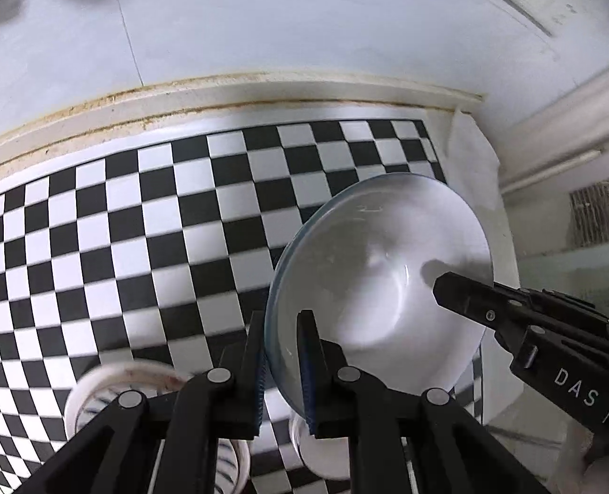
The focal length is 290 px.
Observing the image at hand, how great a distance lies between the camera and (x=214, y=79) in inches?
11.01

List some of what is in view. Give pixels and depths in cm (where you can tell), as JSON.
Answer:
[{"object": "small white bowl", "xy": [321, 447], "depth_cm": 19.6}, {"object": "ribbed white dish", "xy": [113, 390]}]

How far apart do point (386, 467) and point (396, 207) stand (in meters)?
0.113

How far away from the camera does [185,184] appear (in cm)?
29.3

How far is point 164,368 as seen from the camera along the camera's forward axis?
0.736ft

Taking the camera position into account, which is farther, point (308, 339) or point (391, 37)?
point (391, 37)

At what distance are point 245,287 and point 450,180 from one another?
1.075 ft

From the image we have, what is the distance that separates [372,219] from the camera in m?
0.136

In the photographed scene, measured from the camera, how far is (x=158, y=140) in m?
0.292

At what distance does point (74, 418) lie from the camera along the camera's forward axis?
0.180m

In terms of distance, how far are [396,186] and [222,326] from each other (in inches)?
8.95

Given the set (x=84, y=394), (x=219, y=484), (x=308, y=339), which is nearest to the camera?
(x=308, y=339)

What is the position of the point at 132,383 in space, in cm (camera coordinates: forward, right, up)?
(21.1, -15.7, -13.0)

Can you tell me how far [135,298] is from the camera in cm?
26.1

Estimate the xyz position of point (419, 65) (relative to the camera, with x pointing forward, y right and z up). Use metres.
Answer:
(0.322, 0.167, 0.251)

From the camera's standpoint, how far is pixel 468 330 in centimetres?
14.2

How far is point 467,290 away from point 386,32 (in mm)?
294

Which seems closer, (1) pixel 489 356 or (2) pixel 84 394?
(2) pixel 84 394
